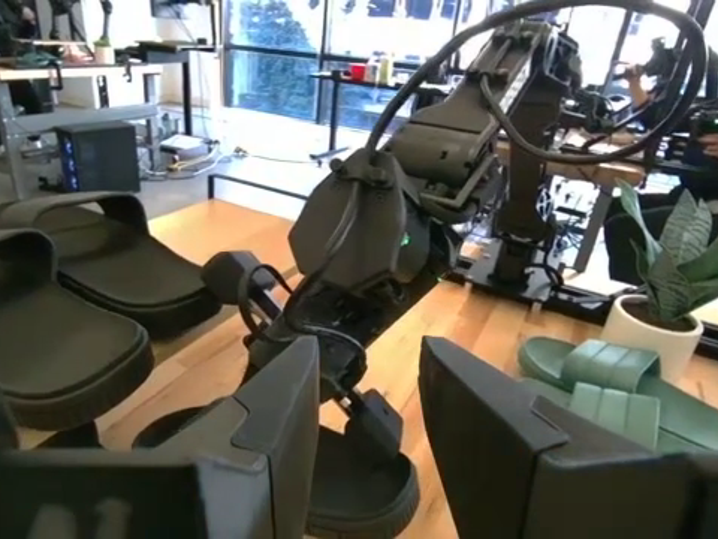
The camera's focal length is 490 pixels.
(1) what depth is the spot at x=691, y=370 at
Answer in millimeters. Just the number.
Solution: 669
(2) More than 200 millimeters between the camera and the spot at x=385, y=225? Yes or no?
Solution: yes
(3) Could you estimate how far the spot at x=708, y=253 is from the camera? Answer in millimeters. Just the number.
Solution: 573
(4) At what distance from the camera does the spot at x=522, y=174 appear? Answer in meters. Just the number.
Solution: 0.640
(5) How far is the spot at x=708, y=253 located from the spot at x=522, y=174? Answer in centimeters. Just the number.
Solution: 22.4
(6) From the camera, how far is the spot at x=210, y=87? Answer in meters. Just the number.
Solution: 4.952
